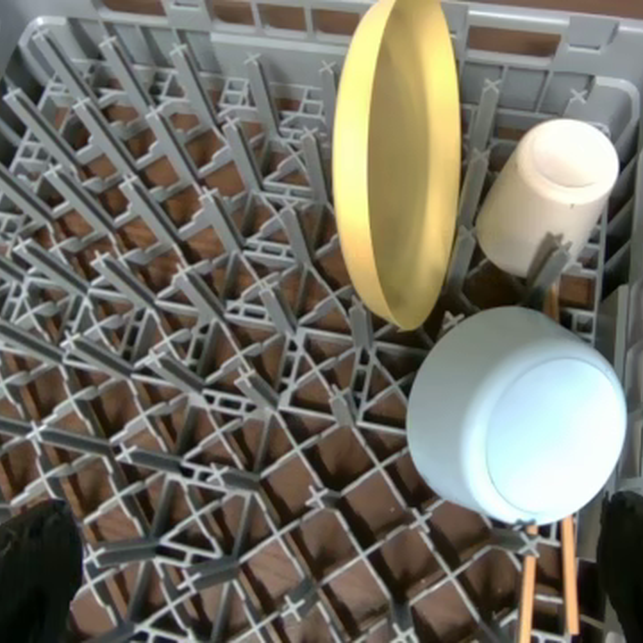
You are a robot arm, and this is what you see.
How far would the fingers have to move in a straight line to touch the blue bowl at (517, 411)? Roughly 200mm.
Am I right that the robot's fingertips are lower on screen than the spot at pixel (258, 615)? No.
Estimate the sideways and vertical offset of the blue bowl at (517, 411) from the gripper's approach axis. Right by 88mm; down by 86mm.
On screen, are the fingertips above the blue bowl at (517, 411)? No.
